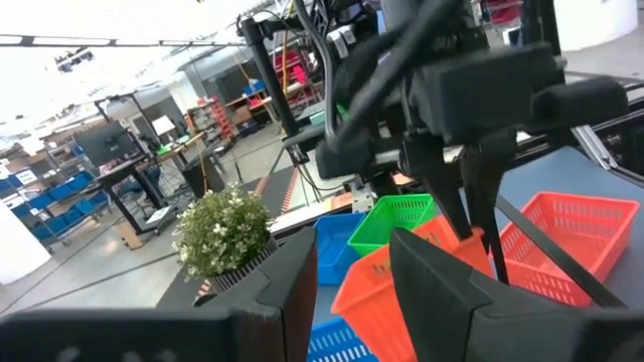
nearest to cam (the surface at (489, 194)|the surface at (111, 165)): The surface at (489, 194)
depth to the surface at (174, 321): 34 millimeters
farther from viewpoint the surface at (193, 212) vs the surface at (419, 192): The surface at (419, 192)
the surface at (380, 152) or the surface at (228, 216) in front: The surface at (380, 152)
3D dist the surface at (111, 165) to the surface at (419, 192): 3905 millimeters
